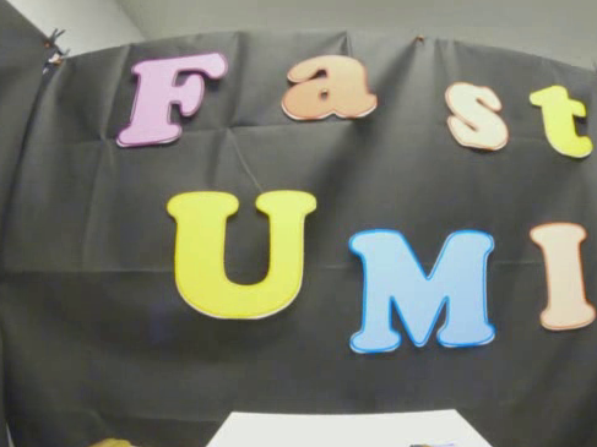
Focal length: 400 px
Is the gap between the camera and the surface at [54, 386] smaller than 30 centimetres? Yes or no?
no
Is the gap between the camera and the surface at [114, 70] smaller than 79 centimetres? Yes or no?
no
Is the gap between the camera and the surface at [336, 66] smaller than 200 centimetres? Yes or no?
yes
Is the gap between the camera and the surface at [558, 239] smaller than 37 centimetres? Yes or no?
no
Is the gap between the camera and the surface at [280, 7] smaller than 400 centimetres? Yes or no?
yes
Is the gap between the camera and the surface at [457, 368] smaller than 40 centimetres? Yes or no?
no
